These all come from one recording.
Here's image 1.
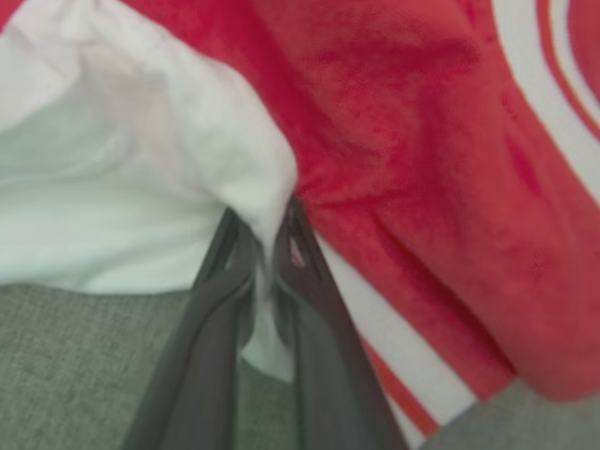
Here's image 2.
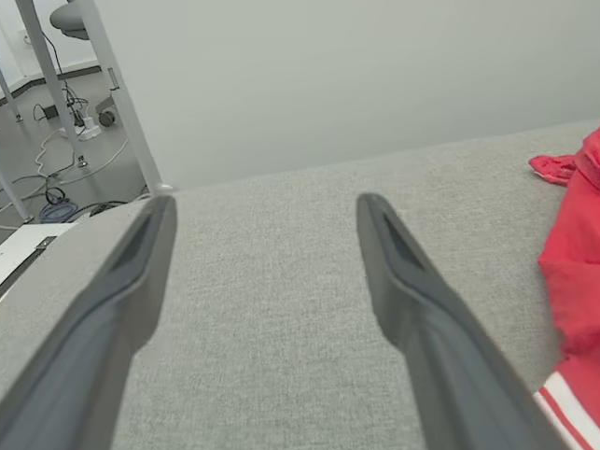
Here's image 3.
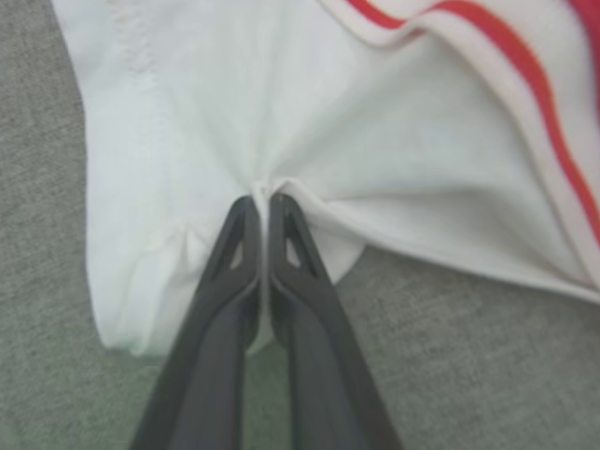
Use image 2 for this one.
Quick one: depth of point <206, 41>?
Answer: 62.2 centimeters
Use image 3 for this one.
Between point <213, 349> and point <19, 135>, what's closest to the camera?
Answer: point <213, 349>
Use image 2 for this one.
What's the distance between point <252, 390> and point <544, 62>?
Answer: 60.0 centimeters
